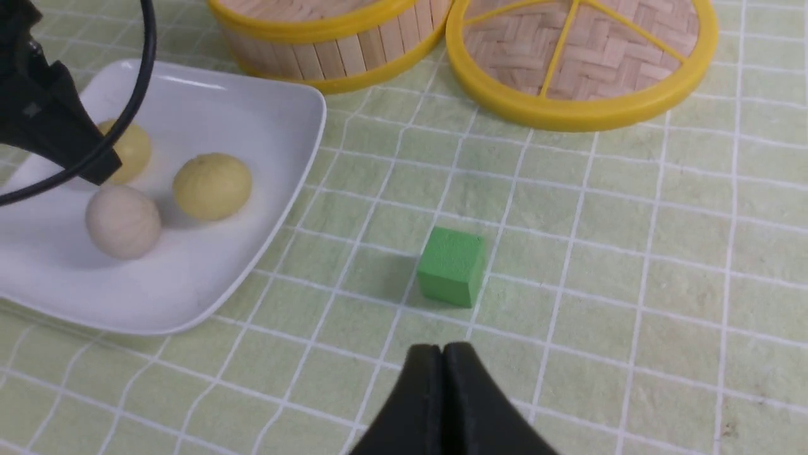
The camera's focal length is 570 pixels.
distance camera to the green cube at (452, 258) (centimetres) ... 35.9
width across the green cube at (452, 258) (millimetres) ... 42
